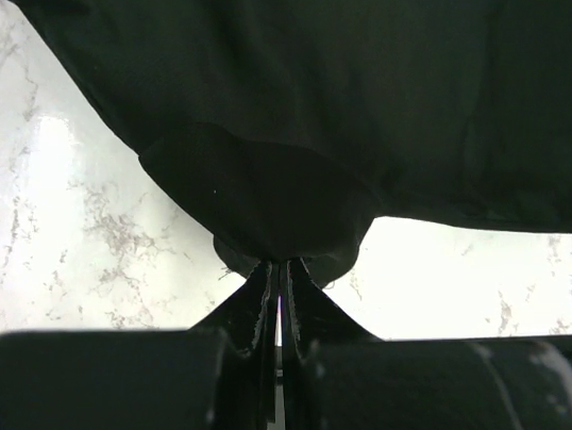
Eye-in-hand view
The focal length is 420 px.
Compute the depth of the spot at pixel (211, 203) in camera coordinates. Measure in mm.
224 mm

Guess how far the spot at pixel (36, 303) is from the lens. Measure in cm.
24.5 cm

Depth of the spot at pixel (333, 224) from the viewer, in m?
0.256 m

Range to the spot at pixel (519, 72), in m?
0.336 m

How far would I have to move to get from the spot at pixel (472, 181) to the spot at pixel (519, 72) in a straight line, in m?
0.098 m

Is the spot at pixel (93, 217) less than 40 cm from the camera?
yes

